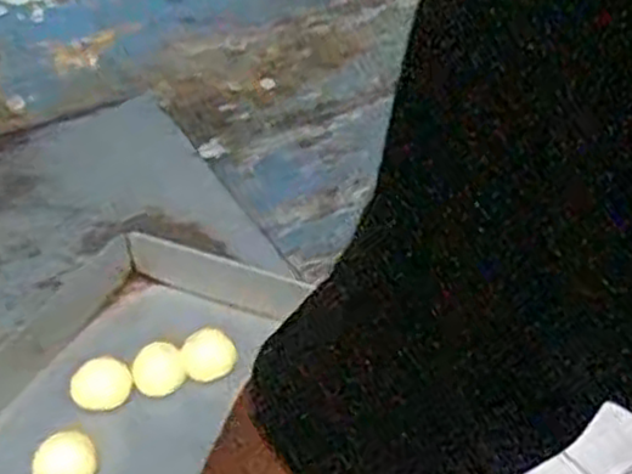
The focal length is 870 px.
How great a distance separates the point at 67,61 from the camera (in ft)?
4.196

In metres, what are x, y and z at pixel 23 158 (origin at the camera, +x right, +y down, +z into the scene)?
(-0.422, -0.113, 1.264)

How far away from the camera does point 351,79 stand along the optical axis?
1598 millimetres

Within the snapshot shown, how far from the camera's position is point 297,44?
1.496 meters

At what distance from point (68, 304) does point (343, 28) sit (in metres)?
0.826

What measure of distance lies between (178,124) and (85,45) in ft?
0.669

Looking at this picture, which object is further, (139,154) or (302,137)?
(302,137)

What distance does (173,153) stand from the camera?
1.434 meters

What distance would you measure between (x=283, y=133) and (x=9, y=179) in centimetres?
52.0

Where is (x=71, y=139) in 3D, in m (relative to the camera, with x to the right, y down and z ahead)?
(-0.359, -0.144, 1.284)

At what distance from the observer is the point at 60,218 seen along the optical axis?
3.659ft

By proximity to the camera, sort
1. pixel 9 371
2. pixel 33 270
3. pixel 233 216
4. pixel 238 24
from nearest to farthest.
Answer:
1. pixel 9 371
2. pixel 33 270
3. pixel 238 24
4. pixel 233 216

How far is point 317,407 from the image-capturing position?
45.0 centimetres

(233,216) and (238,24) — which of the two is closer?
(238,24)

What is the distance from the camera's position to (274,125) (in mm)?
1546

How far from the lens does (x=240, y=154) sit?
1528 mm

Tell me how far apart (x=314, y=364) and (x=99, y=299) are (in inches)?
20.19

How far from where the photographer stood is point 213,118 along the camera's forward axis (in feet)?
4.789

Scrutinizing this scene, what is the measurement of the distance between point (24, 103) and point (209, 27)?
0.306 m

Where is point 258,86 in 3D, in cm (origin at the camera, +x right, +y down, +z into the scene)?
(-9.9, -25.8, 149.1)

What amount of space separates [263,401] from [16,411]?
0.466m

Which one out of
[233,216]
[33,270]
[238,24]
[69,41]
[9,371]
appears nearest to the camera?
[9,371]

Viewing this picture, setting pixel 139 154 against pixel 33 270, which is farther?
pixel 139 154
